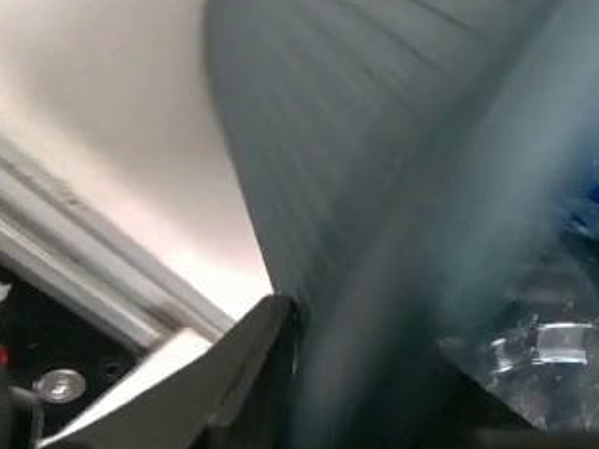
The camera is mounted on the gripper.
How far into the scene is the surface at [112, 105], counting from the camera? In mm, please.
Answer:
About 316 mm.
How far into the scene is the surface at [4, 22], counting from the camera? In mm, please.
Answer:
About 291 mm.
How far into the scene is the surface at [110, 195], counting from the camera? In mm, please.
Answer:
About 337 mm.
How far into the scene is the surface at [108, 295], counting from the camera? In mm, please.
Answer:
About 363 mm.
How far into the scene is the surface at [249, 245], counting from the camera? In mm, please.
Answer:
About 366 mm.
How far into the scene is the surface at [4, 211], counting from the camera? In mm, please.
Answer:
About 331 mm.
